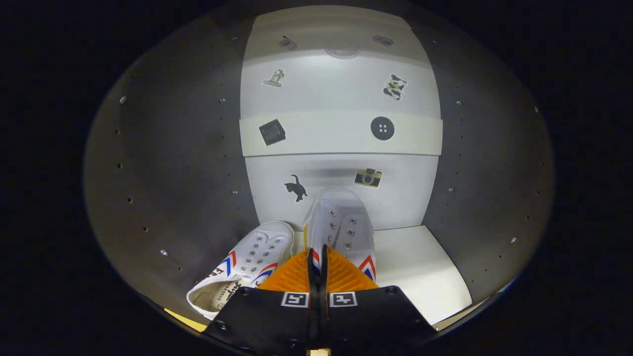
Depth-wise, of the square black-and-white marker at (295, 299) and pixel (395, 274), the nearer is the square black-and-white marker at (295, 299).
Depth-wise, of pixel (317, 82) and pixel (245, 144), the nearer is pixel (317, 82).
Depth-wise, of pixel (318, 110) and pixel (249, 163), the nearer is pixel (318, 110).
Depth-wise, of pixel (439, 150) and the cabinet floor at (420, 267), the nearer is the cabinet floor at (420, 267).
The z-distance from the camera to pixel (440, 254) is 19.2 cm.
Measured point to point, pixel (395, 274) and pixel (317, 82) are 34.9 cm apart.
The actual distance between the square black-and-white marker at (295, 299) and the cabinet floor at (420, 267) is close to 21.9 cm.
